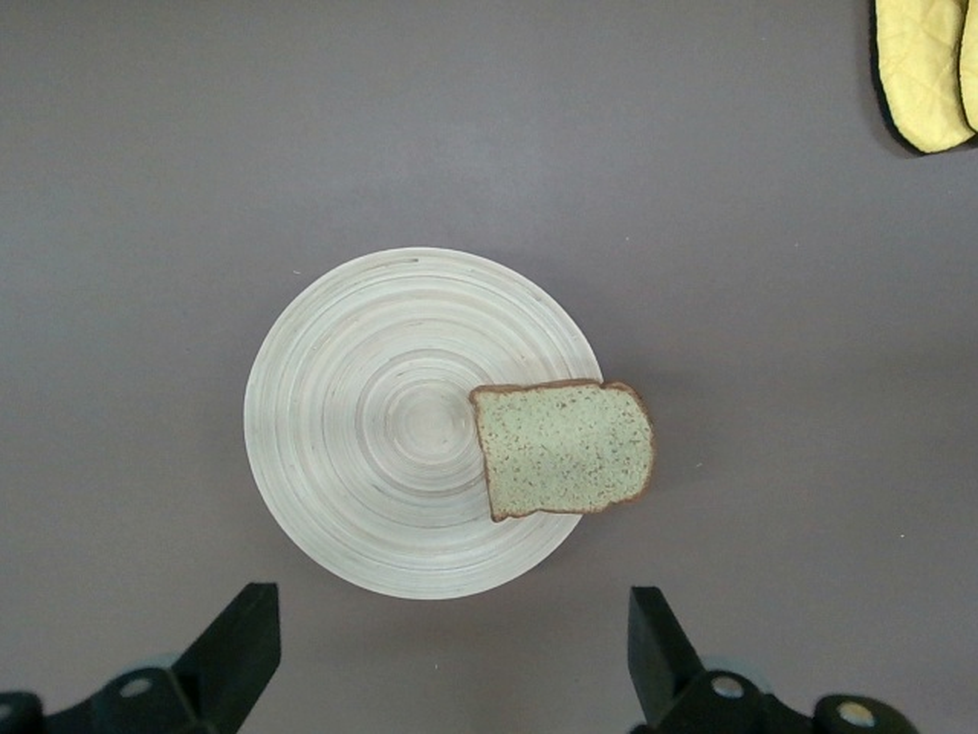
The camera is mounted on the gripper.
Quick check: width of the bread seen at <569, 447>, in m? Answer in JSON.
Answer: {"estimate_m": 0.138}
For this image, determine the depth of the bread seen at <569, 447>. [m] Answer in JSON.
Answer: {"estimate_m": 0.478}
